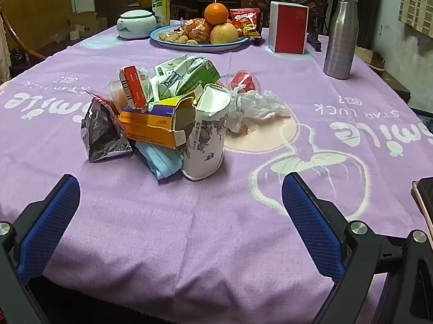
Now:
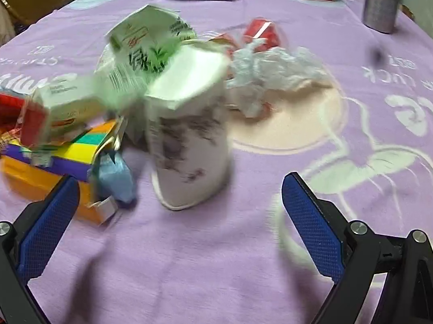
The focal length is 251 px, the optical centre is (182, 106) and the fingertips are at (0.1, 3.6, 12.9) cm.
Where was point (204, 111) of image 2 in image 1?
[221, 119]
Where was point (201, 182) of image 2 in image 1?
[211, 161]
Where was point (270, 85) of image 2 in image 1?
[247, 114]
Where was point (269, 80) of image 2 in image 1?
[246, 110]
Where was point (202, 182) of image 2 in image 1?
[212, 162]
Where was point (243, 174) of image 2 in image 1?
[231, 163]
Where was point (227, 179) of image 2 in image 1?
[221, 165]
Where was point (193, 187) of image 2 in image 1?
[207, 164]
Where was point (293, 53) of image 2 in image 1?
[262, 94]
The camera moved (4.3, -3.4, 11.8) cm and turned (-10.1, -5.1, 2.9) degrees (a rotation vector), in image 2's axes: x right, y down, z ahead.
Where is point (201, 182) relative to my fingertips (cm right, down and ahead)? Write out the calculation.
Same point in image 1: (211, 161)
Lens distortion: small
Corrected for the turn = (211, 161) rotated by (10.1, 5.1, -2.9) degrees = (235, 114)
Shift in y = 114 − 182 = -68 px
Pixels from centre = 114 − 106 = 8 px
Depth = (focal length × move down − pixels from centre × move ahead) ÷ shift = (251 × (-3.4) − 8 × 11.8) ÷ (-68) = (-853.4 − 94.4) ÷ (-68) = -947.8 ÷ (-68) = 13.9 cm
Right of the camera ≈ 1.1 cm
Down from the camera ≈ 4.4 cm
From the fingertips = (right, down, depth) − fingertips = (1.1, 4.4, 13.9) − (0.1, 3.6, 12.9) = (1.0, 0.8, 1.0) cm
Between the fingers? maybe
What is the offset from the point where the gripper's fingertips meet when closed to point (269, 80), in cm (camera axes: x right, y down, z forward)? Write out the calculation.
Same point in image 1: (246, 110)
Lens distortion: too large to triangulate
Depth ≈ 20.3 cm
Right of the camera ≈ 7.3 cm
Down from the camera ≈ -2.2 cm
From the fingertips = (right, down, depth) − fingertips = (7.3, -2.2, 20.3) − (0.1, 3.6, 12.9) = (7.2, -5.8, 7.4) cm
Between the fingers? no
